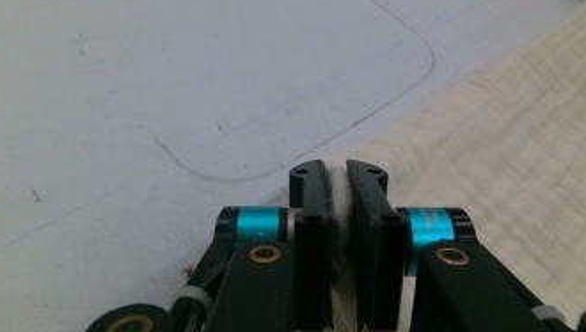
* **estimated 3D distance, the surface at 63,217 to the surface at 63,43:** 8.8 cm.
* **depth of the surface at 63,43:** 16.9 cm.
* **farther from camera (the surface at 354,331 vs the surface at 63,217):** The surface at 63,217.
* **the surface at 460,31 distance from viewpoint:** 21.7 cm.
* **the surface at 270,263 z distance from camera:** 6.7 cm.
